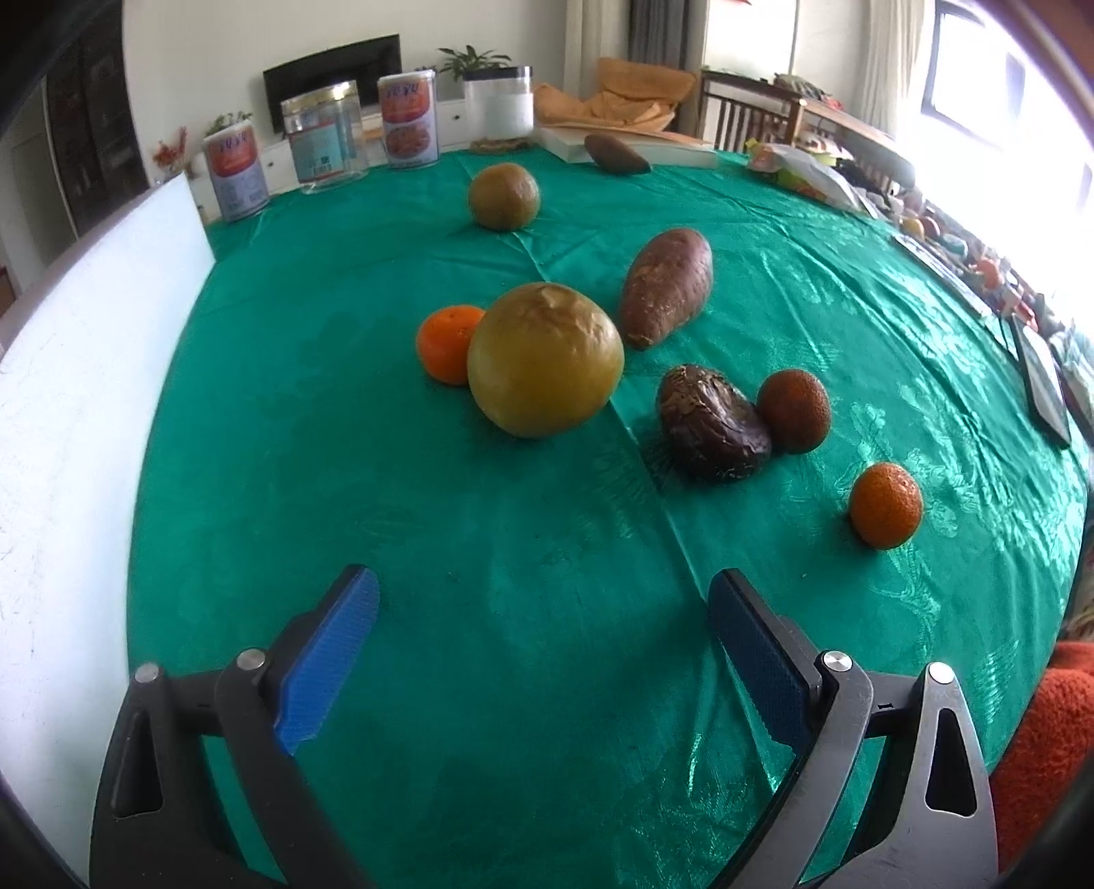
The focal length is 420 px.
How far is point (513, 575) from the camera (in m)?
0.12
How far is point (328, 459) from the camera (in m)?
0.14
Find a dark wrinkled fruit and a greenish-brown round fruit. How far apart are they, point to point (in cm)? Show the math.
Dark wrinkled fruit: at (716, 433), depth ≈ 12.2 cm
Greenish-brown round fruit: at (545, 356), depth ≈ 12.1 cm
Difference across the image ≈ 5.7 cm
Depth difference = 12.2 - 12.1 = 0.1 cm
Straight-line distance = √(difference across the image² + depth difference²) = √(5.7² + 0.1²) = 5.7 cm
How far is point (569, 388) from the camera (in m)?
0.12
